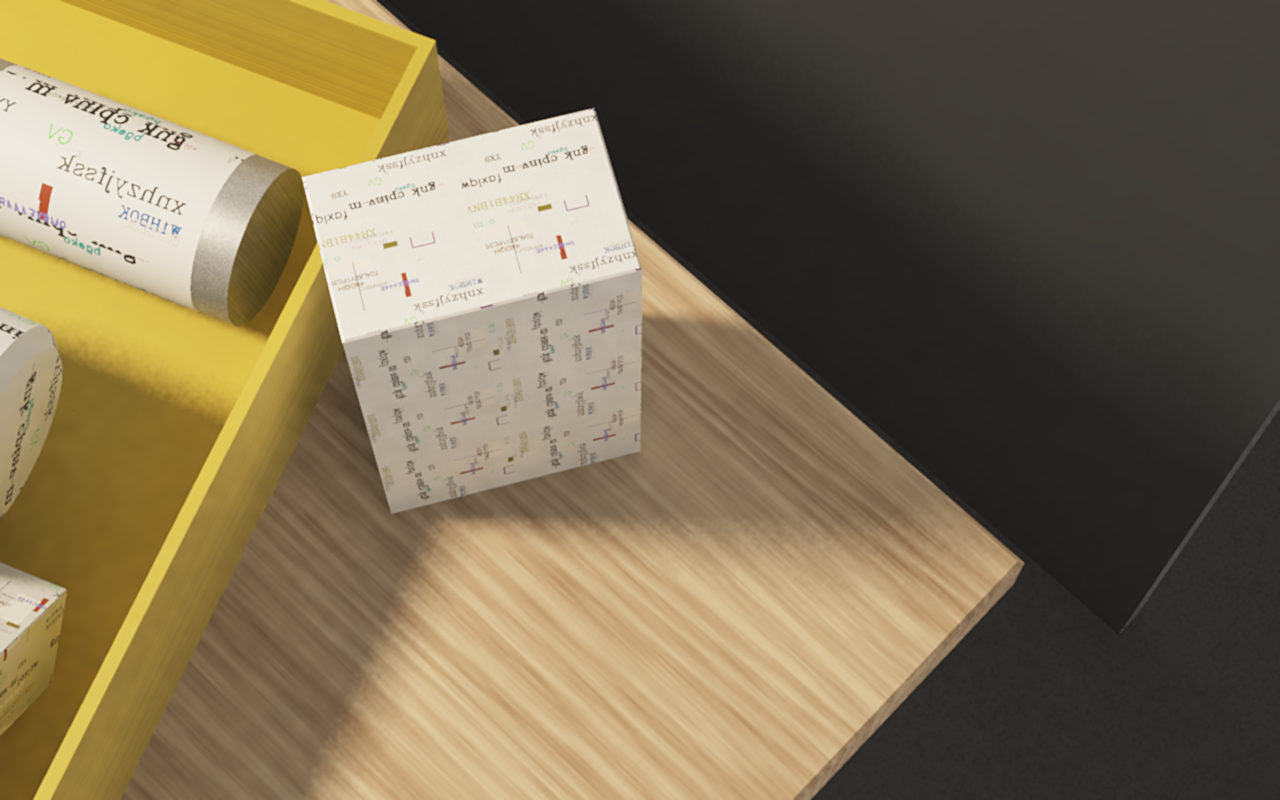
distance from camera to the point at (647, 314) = 0.923 m
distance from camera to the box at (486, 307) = 0.745 m
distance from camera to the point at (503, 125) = 0.954 m
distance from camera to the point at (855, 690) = 0.868 m
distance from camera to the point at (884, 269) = 1.461 m
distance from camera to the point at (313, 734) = 0.861 m
